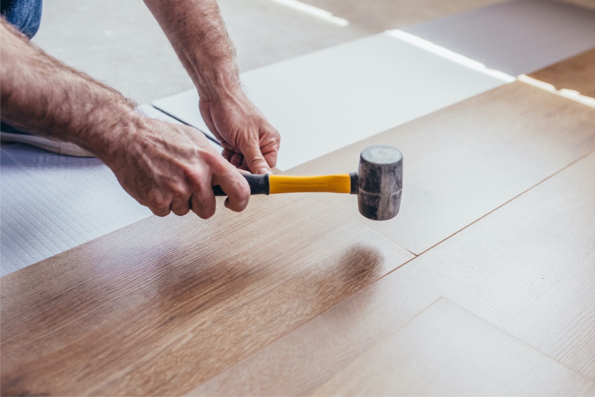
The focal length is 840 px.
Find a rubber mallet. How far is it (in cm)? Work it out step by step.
Location: (361, 184)
Opposite edges: (213, 187), (402, 180)
Apparent size = sqrt((402 - 213)^2 + (187 - 180)^2) = 189 px
Actual size ≈ 21.7 cm
Depth = focal length * actual size / apparent size = 840 * 21.7 / 189 = 96.4 cm
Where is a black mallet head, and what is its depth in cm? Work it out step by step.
Location: (380, 182)
Opposite edges: (378, 220), (382, 145)
Apparent size = sqrt((382 - 378)^2 + (220 - 145)^2) = 75 px
Actual size ≈ 8.5 cm
Depth = focal length * actual size / apparent size = 840 * 8.5 / 75 = 95.2 cm
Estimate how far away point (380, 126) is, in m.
1.31
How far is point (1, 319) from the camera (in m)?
0.88
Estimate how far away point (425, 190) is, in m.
1.11
